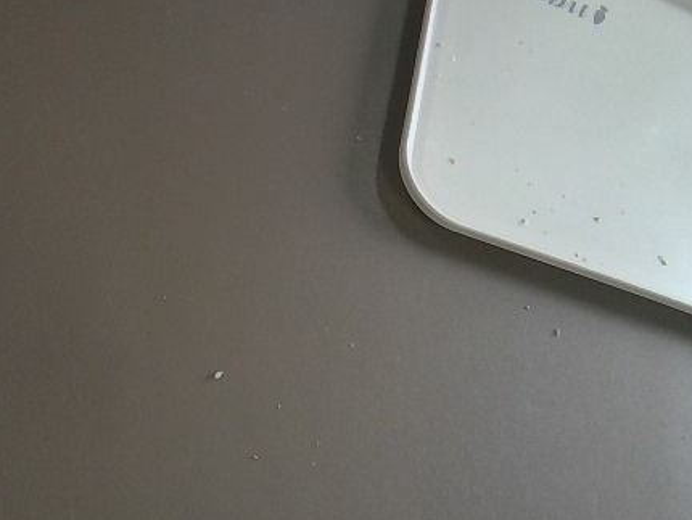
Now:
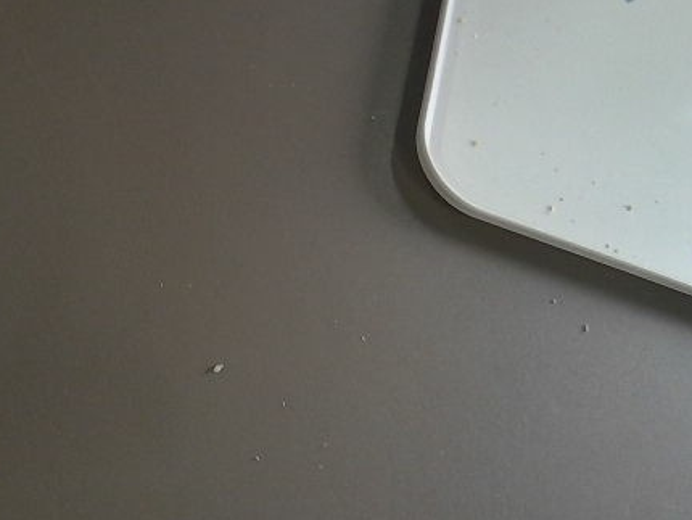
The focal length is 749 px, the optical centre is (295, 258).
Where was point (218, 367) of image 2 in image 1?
[218, 374]
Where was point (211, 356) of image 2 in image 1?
[211, 364]
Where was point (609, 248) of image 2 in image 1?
[578, 257]
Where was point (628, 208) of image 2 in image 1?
[596, 219]
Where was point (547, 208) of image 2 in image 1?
[521, 221]
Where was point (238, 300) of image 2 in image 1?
[236, 311]
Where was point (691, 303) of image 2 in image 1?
[654, 307]
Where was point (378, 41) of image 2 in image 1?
[363, 65]
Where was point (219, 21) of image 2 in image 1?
[214, 49]
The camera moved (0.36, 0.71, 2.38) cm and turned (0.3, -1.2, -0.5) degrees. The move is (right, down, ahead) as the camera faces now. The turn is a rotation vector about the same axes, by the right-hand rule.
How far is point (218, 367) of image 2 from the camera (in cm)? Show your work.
In image 1: (218, 374)
Lens distortion: small
Without the rotation = (218, 374) rotated by (-0.3, 1.2, 0.5) degrees = (233, 377)
Parallax in x = 233 − 218 = 15 px
Pixels from centre = 233 − 295 = -62 px
Depth = (focal length × move right − pixels from centre × move ahead) ÷ parallax = (749 × 0.36 − (-62) × 2.38) ÷ 15 = (269.64 − (-147.56)) ÷ 15 = 417.2 ÷ 15 = 27.8 cm
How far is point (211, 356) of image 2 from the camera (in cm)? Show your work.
In image 1: (211, 364)
Lens distortion: small
Without the rotation = (211, 364) rotated by (-0.3, 1.2, 0.5) degrees = (226, 367)
Parallax in x = 226 − 211 = 15 px
Pixels from centre = 226 − 295 = -69 px
Depth = (focal length × move right − pixels from centre × move ahead) ÷ parallax = (749 × 0.36 − (-69) × 2.38) ÷ 15 = (269.64 − (-164.22)) ÷ 15 = 433.86 ÷ 15 = 28.9 cm
